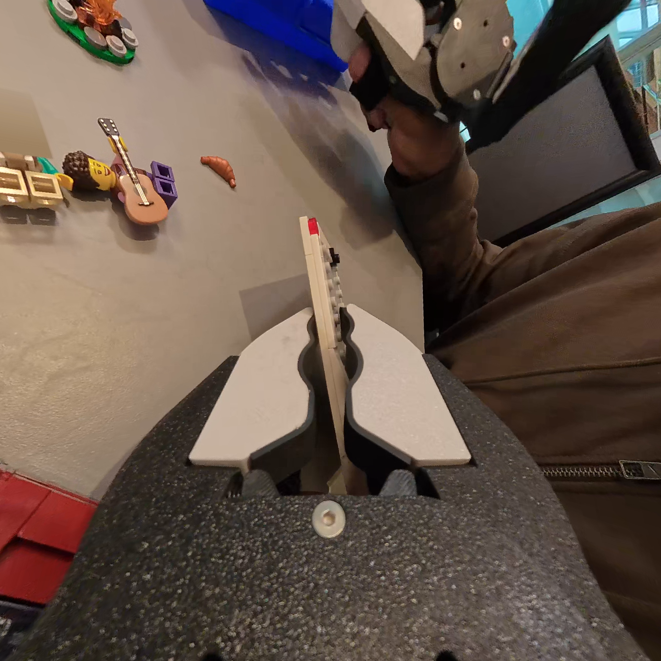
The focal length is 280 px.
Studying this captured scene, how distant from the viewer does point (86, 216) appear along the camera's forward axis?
11.1 centimetres

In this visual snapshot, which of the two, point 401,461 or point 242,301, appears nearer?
point 401,461

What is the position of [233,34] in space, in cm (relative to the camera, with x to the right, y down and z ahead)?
(-7.2, -22.1, 20.7)

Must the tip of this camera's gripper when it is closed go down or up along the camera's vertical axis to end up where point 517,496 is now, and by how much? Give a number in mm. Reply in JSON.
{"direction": "down", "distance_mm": 44}

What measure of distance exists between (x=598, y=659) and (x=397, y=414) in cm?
4.6

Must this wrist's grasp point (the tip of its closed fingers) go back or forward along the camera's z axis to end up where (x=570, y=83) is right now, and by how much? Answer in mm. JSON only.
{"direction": "forward", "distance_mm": 353}

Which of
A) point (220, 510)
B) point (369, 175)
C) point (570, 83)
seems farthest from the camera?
point (570, 83)

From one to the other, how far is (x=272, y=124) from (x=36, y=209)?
169mm

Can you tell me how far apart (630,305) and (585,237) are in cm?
10.6

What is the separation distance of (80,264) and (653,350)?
335mm

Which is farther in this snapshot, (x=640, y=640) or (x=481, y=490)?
(x=640, y=640)

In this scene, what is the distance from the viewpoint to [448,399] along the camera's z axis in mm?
78

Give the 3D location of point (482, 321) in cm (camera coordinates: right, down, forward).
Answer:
(17.3, -1.0, 31.5)

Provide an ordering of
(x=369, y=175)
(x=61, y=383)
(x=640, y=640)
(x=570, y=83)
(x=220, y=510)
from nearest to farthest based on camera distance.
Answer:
(x=220, y=510) → (x=61, y=383) → (x=640, y=640) → (x=369, y=175) → (x=570, y=83)

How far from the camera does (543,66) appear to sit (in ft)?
0.527

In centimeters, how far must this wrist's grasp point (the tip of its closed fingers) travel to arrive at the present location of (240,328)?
4.8

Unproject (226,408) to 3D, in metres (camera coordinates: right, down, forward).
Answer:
(-0.028, 0.021, 0.075)

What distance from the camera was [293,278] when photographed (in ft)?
0.602

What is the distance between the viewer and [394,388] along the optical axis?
82 mm

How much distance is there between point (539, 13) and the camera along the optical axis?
132.20 inches

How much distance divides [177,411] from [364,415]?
0.050m

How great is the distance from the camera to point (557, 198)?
56.5 cm

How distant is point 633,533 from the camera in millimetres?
163

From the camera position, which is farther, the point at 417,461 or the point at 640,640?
the point at 640,640

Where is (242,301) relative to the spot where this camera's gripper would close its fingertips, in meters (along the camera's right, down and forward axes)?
(-0.047, -0.006, 0.008)

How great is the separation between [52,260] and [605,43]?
797 mm

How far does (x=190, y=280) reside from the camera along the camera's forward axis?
0.134 m
